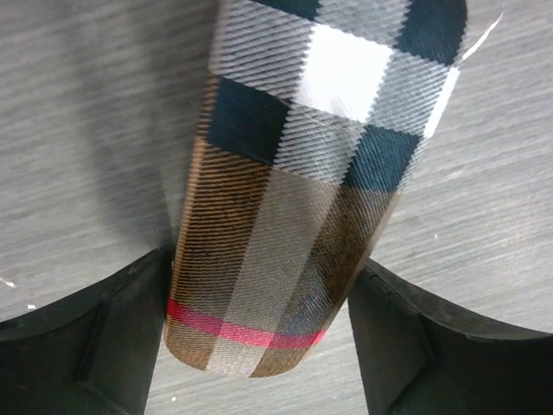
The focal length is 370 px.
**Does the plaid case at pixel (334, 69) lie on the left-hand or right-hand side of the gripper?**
right

